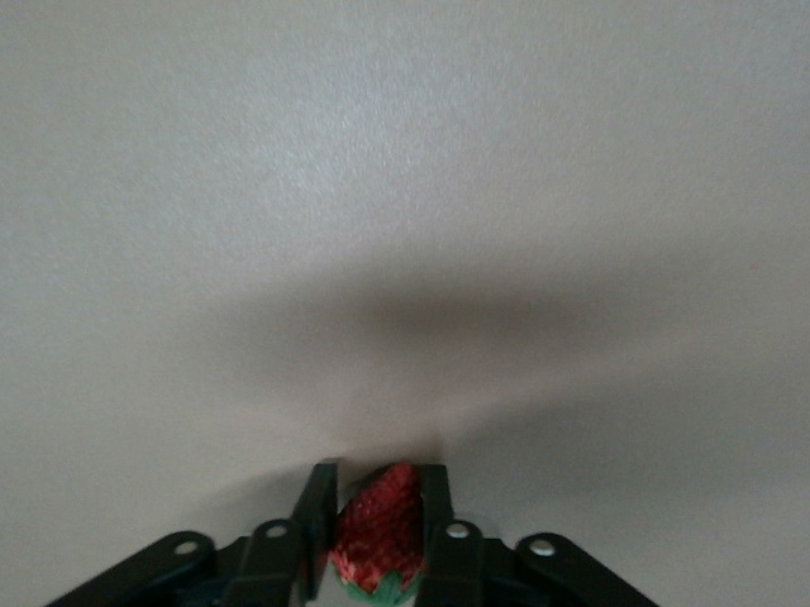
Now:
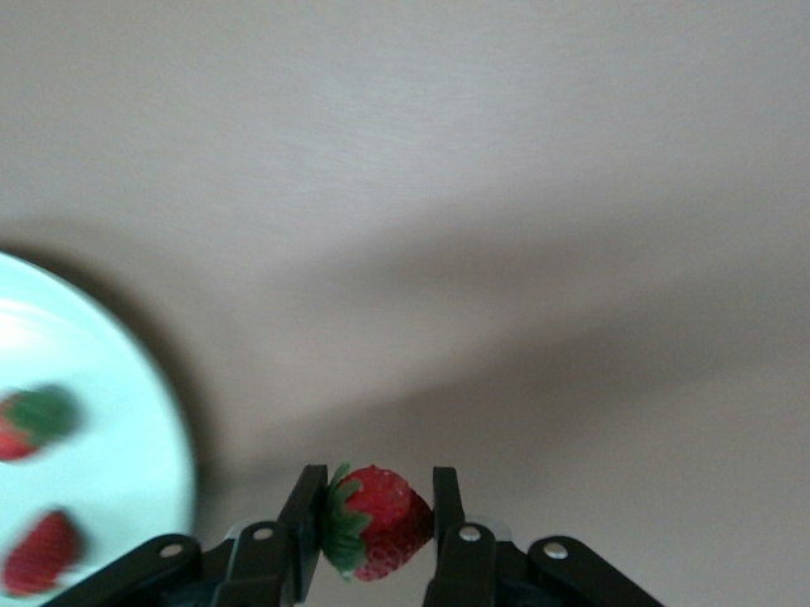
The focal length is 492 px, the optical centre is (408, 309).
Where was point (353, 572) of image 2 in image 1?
moved
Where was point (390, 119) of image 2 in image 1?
out of view
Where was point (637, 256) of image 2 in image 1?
[427, 17]
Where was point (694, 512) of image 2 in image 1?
[527, 435]
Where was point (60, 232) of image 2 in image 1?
out of view
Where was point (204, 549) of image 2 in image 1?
on the gripper
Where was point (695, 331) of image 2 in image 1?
[517, 143]
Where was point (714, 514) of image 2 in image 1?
[556, 438]
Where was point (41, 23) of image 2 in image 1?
out of view
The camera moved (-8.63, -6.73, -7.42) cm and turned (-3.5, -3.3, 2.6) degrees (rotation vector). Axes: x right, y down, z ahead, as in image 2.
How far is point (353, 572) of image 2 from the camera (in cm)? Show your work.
Match in image 1: it moved, so can't triangulate
Depth by eye ≈ 13.8 cm
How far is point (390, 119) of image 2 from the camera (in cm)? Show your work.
Match in image 1: out of view, so can't triangulate
Depth by eye ≈ 19.8 cm
